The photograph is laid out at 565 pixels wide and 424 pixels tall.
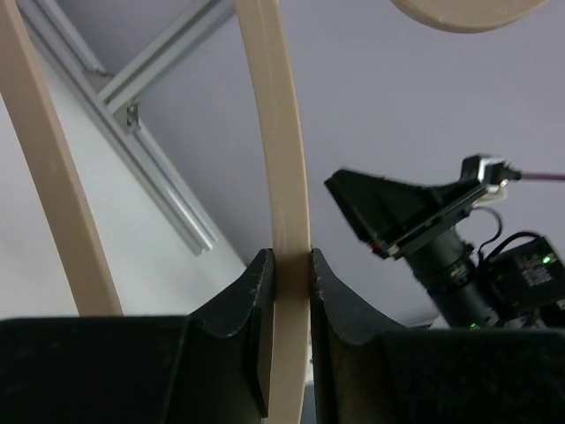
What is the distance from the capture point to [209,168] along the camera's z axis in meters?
0.76

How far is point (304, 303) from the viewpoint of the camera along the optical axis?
5.22 inches

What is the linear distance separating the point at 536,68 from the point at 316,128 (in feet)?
1.19

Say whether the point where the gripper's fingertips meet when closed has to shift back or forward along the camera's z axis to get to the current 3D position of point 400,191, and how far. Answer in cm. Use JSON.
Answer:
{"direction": "forward", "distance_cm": 15.4}

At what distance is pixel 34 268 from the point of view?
1.348 ft

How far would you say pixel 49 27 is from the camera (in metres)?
0.54

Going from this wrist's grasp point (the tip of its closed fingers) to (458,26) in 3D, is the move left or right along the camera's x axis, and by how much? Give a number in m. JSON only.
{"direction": "right", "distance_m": 0.066}

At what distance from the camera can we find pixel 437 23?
0.13m

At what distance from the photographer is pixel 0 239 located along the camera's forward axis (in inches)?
15.51

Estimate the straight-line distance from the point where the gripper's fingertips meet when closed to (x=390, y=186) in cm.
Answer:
18.3

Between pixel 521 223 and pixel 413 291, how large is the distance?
0.25 m

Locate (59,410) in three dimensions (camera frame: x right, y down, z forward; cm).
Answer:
(-2.0, 1.7, 3.0)

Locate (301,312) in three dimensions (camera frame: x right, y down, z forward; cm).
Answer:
(0.6, 3.8, 13.3)

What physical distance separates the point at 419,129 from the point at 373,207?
1.236ft

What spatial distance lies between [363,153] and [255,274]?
1.899 feet

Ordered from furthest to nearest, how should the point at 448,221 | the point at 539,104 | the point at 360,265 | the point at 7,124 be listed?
the point at 360,265 → the point at 539,104 → the point at 7,124 → the point at 448,221

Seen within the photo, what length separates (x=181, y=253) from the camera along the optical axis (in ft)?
2.04

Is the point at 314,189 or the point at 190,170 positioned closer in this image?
the point at 314,189

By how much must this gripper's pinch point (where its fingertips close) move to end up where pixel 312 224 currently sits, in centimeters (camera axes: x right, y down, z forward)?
(5.3, 0.7, 59.2)

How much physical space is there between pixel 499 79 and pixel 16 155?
71.9cm

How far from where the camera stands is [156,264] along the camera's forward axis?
56.6 cm

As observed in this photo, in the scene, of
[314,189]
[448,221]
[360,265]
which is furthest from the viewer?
[360,265]

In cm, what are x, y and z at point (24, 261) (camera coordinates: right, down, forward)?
(-31.2, 5.8, 40.5)

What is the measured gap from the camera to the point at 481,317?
1.059 ft

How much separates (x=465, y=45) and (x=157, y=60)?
1.575 feet

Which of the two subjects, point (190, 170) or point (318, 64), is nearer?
point (318, 64)

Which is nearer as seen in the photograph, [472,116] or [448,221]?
[448,221]
